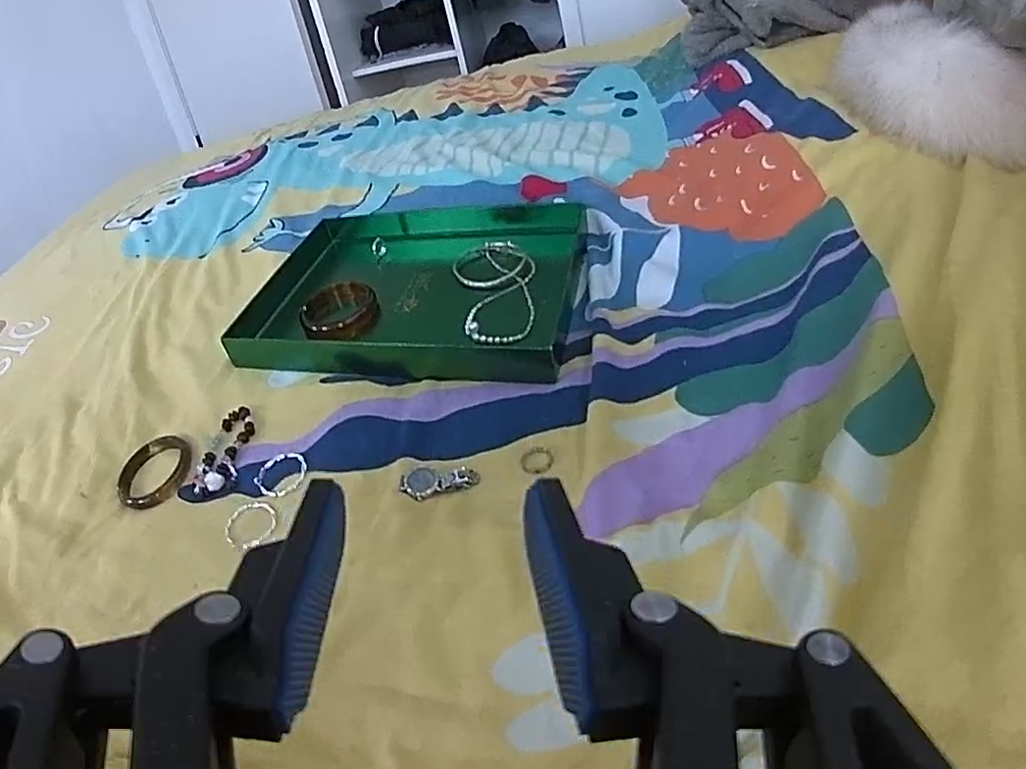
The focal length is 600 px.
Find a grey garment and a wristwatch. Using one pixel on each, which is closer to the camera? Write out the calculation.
Grey garment: pixel (740, 3), depth ≈ 71.7 cm
Wristwatch: pixel (424, 481), depth ≈ 39.0 cm
Depths: 39.0 < 71.7
Closer to the camera: wristwatch
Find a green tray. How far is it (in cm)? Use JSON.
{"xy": [419, 317], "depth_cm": 53.5}
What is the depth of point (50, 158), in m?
1.918
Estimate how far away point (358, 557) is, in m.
0.348
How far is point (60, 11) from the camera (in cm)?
187.0
